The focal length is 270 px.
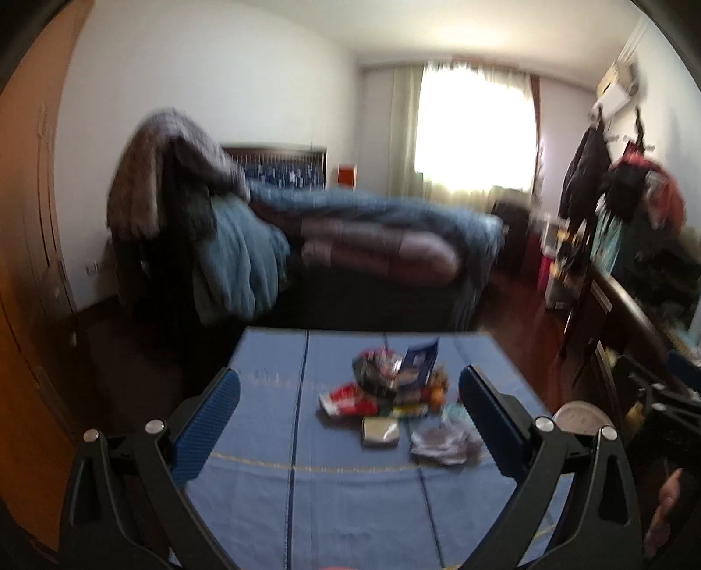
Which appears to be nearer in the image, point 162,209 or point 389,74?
point 162,209

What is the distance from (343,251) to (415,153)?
279.2cm

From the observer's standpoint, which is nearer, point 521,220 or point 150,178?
point 150,178

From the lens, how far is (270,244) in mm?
845

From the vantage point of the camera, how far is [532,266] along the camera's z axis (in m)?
2.441

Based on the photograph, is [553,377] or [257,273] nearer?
[257,273]

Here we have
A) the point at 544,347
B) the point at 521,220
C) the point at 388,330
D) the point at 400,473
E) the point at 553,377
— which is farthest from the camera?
the point at 521,220

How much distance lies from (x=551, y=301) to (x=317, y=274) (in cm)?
202.8

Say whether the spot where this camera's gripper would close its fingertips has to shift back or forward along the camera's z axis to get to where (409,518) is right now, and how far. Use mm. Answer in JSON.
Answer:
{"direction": "forward", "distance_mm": 99}

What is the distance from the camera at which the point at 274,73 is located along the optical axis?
1970 millimetres

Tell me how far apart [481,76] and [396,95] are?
1176 millimetres

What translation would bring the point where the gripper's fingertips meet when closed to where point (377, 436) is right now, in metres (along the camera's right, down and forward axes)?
(0.035, 0.165, 0.200)

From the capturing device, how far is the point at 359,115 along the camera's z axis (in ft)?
10.526

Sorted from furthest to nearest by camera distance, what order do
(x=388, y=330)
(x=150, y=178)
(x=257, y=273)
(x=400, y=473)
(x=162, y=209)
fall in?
(x=388, y=330) > (x=257, y=273) > (x=162, y=209) > (x=150, y=178) > (x=400, y=473)

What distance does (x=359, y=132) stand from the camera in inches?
130.29

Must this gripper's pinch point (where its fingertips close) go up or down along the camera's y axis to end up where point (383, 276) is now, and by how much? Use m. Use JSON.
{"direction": "up", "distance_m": 0.082}

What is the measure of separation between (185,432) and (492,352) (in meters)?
0.612

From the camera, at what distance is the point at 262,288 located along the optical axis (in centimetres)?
78.5

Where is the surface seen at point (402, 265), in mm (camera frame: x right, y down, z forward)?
(153, -79, 800)

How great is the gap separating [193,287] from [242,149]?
6.420ft

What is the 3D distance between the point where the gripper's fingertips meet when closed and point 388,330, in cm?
75.5

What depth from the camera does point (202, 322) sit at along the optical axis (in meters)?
0.693

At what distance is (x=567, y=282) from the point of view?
1531 mm

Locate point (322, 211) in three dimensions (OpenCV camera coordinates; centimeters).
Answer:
(-10.5, -28.5, 93.9)

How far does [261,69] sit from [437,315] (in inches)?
106.64

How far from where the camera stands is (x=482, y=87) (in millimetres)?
2229

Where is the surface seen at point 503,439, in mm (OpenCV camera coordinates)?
(53, 52, 73)
